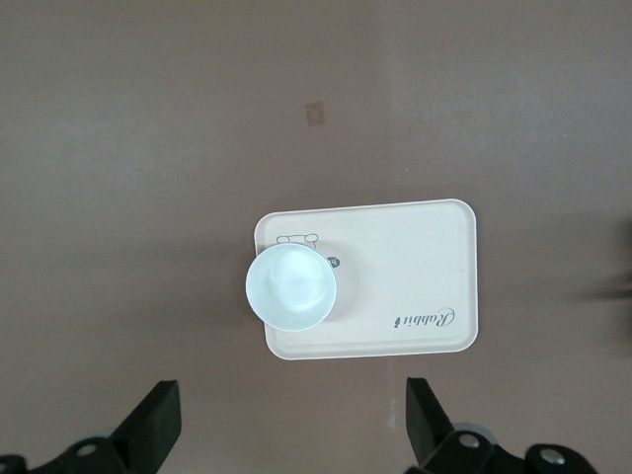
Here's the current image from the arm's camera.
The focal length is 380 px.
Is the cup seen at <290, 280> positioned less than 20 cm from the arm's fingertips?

no

